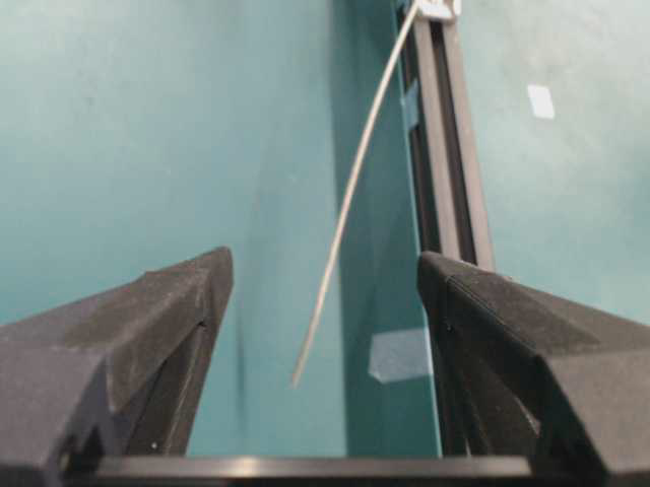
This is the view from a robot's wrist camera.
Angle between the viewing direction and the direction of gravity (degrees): 29
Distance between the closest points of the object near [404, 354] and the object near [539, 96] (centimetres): 13
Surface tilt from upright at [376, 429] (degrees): 90
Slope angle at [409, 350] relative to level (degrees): 3
